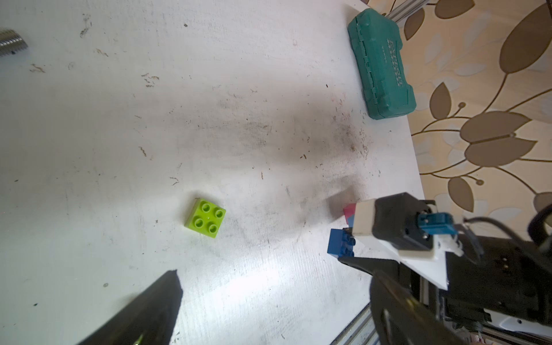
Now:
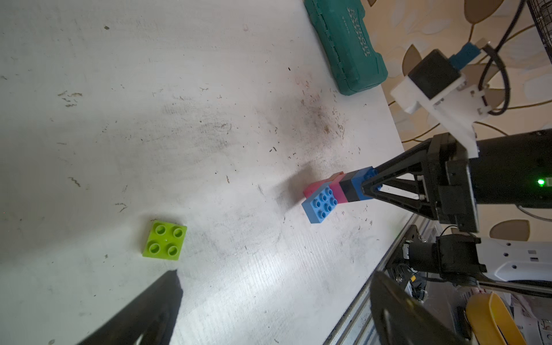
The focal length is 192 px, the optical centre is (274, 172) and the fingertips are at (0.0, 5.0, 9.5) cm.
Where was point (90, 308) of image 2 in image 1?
[138, 263]
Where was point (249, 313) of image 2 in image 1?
[263, 303]
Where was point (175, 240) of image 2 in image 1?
[216, 219]
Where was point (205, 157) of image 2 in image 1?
[246, 151]
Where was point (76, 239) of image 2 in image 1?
[136, 200]
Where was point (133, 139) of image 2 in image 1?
[192, 124]
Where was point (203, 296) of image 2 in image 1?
[228, 277]
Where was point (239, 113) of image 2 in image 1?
[279, 118]
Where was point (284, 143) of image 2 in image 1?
[314, 153]
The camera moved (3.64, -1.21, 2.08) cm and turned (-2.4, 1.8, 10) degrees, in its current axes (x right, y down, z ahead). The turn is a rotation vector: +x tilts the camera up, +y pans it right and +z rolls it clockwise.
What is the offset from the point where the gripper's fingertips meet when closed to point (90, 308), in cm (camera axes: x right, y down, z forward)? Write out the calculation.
In image 1: (138, 263)
Lens distortion: small
With the camera's turn undone = (138, 263) rotated by (2.4, -1.8, -10) degrees = (149, 278)
Shift in x = 149 - 90 = 59 px
Pixels from centre = 149 - 274 = -125 px
Depth = (focal length * move right - pixels from centre * move ahead) / shift = (192 * 3.64 - (-125) * 2.08) / 59 = (698.88 - (-260)) / 59 = 958.88 / 59 = 16.3 cm
Right of the camera ≈ -15.8 cm
Down from the camera ≈ 10.8 cm
From the fingertips = (right, down, depth) - fingertips = (-15.8, 10.8, 16.3) - (0.0, 5.0, 9.5) = (-15.8, 5.8, 6.8) cm
Would the fingertips close on that exact spot? no
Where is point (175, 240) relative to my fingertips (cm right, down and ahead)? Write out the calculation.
In image 1: (216, 219)
Lens distortion: small
With the camera's turn undone = (216, 219) rotated by (2.4, -1.8, -10) degrees = (218, 221)
Shift in x = 218 - 175 = 43 px
Pixels from centre = 218 - 274 = -56 px
Depth = (focal length * move right - pixels from centre * move ahead) / shift = (192 * 3.64 - (-56) * 2.08) / 43 = (698.88 - (-116.48)) / 43 = 815.36 / 43 = 19.0 cm
Right of the camera ≈ -9.8 cm
Down from the camera ≈ 6.3 cm
From the fingertips = (right, down, depth) - fingertips = (-9.8, 6.3, 19.0) - (0.0, 5.0, 9.5) = (-9.8, 1.3, 9.5) cm
Would the fingertips close on that exact spot? no
